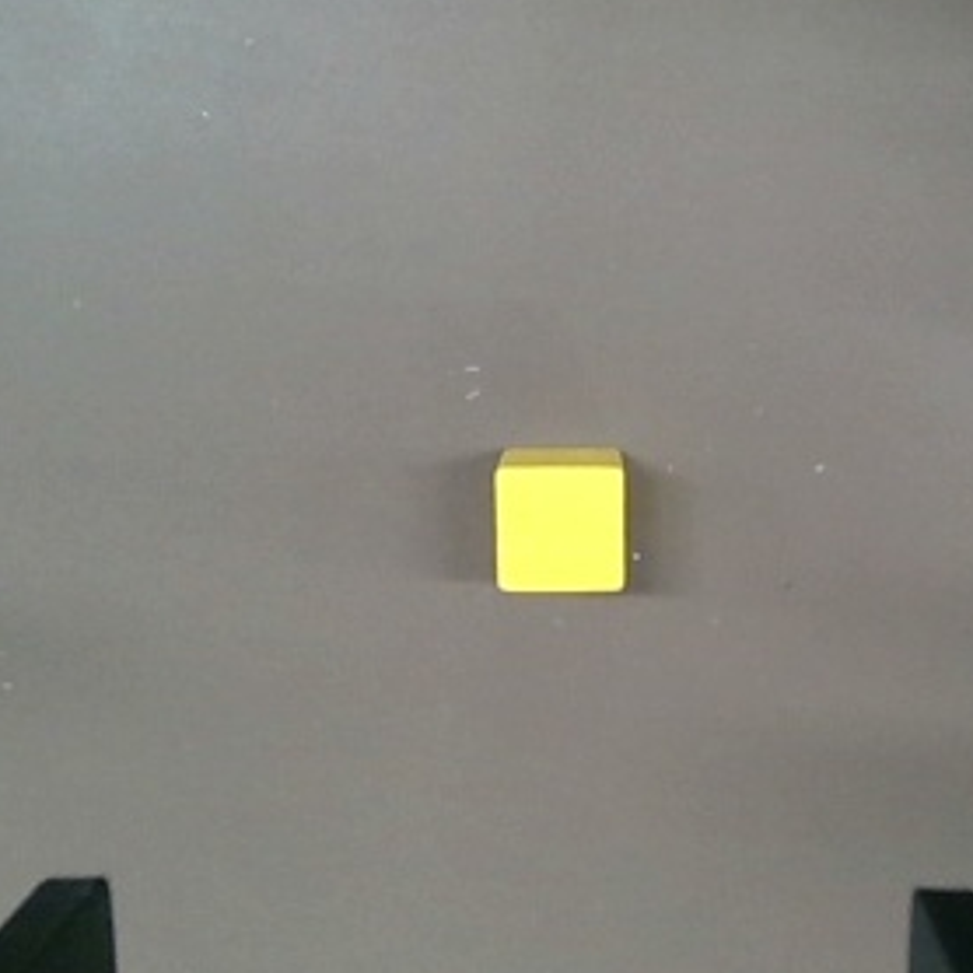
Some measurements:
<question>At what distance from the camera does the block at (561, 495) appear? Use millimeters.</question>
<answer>~522 mm</answer>
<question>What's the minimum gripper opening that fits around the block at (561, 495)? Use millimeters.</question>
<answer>~48 mm</answer>
